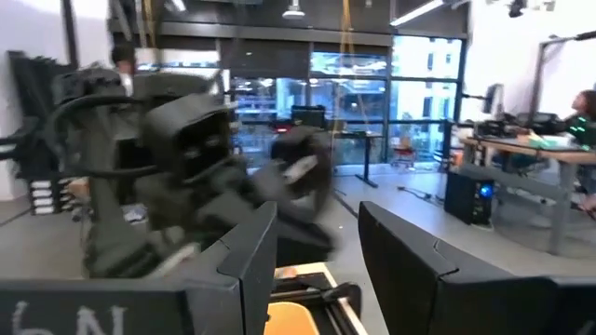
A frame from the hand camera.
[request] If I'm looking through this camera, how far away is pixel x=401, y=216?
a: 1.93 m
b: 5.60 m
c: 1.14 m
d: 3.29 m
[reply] d
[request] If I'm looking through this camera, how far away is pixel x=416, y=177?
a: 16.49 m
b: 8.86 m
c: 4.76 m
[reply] c
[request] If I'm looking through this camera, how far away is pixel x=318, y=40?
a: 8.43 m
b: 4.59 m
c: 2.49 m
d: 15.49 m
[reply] b
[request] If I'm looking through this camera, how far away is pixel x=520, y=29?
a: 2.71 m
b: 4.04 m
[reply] b
